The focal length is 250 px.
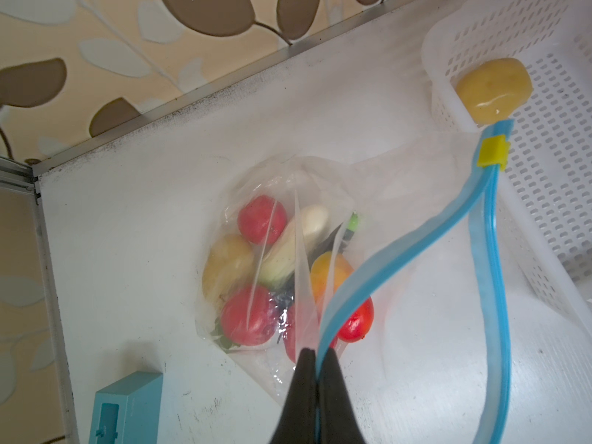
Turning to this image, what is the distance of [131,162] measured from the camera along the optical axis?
0.423 metres

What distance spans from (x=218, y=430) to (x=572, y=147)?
57.4cm

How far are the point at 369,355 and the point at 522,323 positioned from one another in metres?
0.189

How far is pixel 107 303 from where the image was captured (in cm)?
39.6

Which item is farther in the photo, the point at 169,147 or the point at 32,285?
the point at 32,285

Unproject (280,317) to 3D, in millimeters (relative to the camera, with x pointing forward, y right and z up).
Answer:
(273, -16, -97)

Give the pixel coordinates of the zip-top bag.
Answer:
(301,180)

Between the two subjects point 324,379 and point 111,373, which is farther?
point 111,373

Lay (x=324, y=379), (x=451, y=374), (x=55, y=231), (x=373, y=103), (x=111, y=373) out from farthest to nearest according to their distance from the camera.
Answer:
(x=55, y=231) → (x=111, y=373) → (x=373, y=103) → (x=451, y=374) → (x=324, y=379)

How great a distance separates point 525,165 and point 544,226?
76mm

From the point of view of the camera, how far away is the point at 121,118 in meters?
0.449

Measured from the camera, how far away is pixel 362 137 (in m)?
0.348

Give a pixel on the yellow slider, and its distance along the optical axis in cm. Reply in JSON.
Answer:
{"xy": [494, 152], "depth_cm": 10.0}

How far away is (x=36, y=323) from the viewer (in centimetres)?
44.4

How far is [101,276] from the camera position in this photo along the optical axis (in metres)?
0.404

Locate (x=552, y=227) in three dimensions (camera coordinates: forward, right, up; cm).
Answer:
(27.7, 31.9, -0.6)

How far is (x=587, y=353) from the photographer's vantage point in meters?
0.255

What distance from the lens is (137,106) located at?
437mm

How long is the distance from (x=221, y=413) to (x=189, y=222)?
24.6cm

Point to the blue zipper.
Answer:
[484,250]
